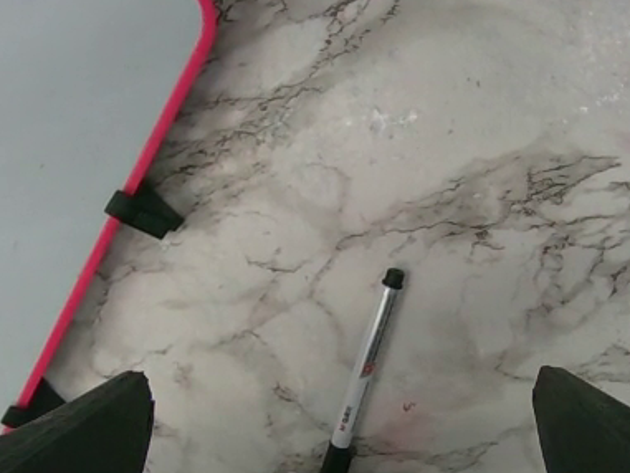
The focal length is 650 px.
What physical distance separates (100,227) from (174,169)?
0.160 feet

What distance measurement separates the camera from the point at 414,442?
1.080 ft

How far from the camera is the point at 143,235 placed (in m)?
0.365

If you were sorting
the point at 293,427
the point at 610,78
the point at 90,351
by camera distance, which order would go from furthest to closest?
1. the point at 90,351
2. the point at 293,427
3. the point at 610,78

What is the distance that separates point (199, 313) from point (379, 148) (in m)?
0.136

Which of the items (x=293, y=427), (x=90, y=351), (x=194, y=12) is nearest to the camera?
(x=194, y=12)

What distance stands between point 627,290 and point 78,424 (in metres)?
0.249

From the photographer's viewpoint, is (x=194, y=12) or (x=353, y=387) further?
(x=353, y=387)

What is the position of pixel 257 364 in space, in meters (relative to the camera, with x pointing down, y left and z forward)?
(0.070, 0.031, 0.354)

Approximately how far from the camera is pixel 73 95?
0.306 metres

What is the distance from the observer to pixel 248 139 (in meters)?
0.335

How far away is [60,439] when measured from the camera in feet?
0.344

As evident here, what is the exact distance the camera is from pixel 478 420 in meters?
0.315

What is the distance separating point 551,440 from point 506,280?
0.178 meters

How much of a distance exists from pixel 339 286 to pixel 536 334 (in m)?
0.100

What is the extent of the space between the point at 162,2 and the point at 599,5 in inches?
7.25

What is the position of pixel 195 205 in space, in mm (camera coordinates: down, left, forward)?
(-15, 62, 351)

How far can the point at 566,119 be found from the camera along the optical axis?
281 millimetres

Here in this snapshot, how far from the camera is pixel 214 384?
365mm

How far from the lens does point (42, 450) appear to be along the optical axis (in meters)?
0.099

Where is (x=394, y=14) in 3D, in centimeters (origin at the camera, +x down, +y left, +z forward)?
(-10.0, -3.6, 30.1)

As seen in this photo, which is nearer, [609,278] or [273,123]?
[609,278]

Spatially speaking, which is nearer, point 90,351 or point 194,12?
point 194,12
